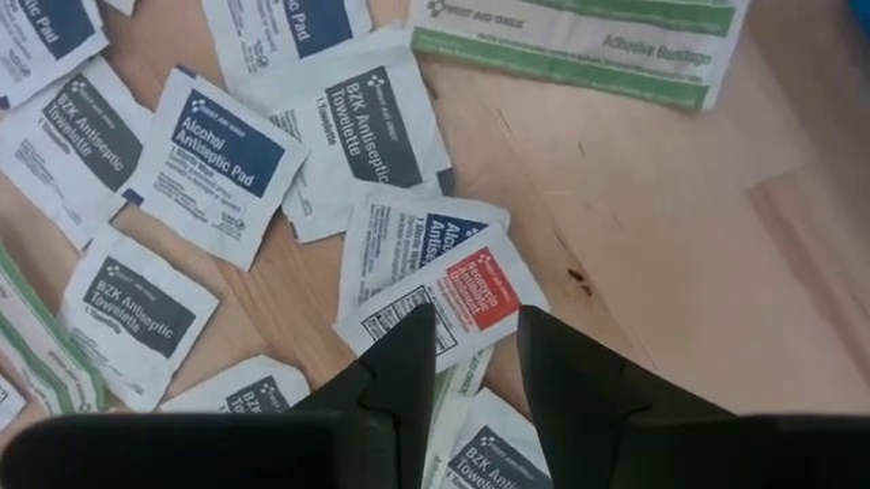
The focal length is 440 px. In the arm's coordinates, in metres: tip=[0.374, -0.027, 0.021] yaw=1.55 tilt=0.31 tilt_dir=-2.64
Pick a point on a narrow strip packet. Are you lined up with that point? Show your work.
Narrow strip packet: at (476, 280)
Going straight down, the gripper lands at: (482, 296)
Gap right in the picture ≈ -0.001 m
Gap up in the picture ≈ 0.005 m
Picture right, in the arm's axes = (cos(yaw), sin(yaw)) = (cos(1.55), sin(1.55)) = (0.021, 1.000)
Picture up, in the arm's axes = (-sin(yaw), cos(yaw)) = (-1.000, 0.021)
Move = gap right · picture right + gap up · picture up = -0.001 · (0.021, 1.000) + 0.005 · (-1.000, 0.021) = (-0.005, -0.001) m
Goal = tip + move = (0.374, -0.027) + (-0.005, -0.001) = (0.369, -0.028) m
Distance to move = √((-0.005)² + (-0.001)²) = 0.005 m
Lined up (within 0.02 m)? 0.005 < 0.02, so yes
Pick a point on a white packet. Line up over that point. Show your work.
White packet: at (137, 310)
Going straight down, the gripper lands at: (482, 296)
Gap right in the picture ≈ -0.122 m
Gap up in the picture ≈ -0.011 m
Picture right, in the arm's axes = (cos(yaw), sin(yaw)) = (cos(1.55), sin(1.55)) = (0.021, 1.000)
Picture up, in the arm's axes = (-sin(yaw), cos(yaw)) = (-1.000, 0.021)
Move = gap right · picture right + gap up · picture up = -0.122 · (0.021, 1.000) + (-0.011) · (-1.000, 0.021) = (0.008, -0.122) m
Goal = tip + move = (0.374, -0.027) + (0.008, -0.122) = (0.382, -0.149) m
Distance to move = √(0.008² + (-0.122)²) = 0.122 m
Lined up before moving (within 0.02 m)? 0.122 ≥ 0.02, so no
